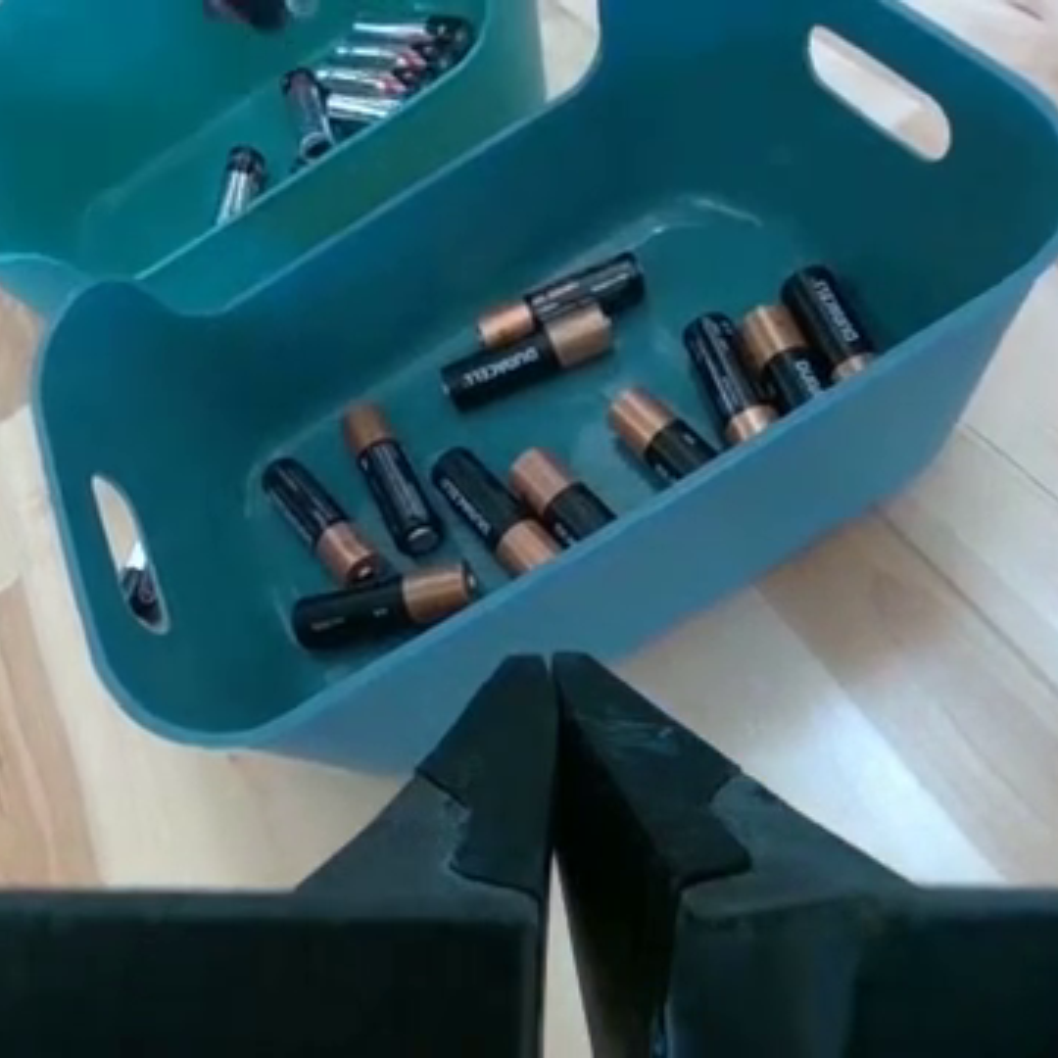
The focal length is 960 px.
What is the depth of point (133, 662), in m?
0.188
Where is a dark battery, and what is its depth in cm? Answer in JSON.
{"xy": [415, 527], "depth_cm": 25.4}
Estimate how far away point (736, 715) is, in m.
0.218
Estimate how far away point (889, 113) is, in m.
0.286
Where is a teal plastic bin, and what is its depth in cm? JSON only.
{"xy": [695, 163], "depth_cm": 27.5}
